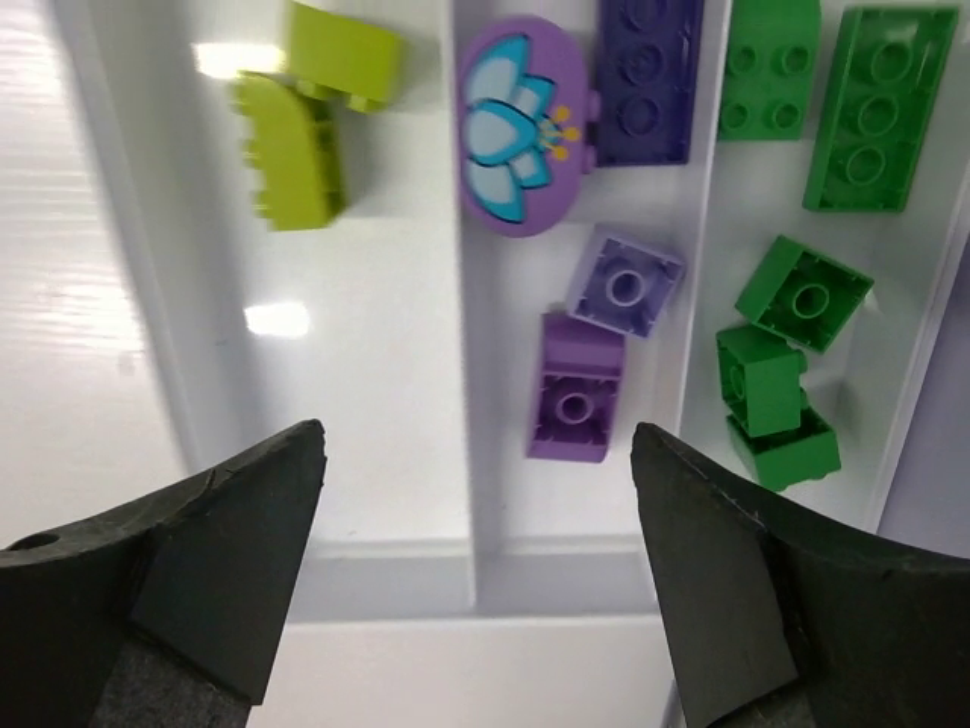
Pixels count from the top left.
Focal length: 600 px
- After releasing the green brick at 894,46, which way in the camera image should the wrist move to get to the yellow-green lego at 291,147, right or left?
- Left
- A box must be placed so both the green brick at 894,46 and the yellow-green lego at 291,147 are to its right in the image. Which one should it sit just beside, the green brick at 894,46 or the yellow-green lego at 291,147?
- The yellow-green lego
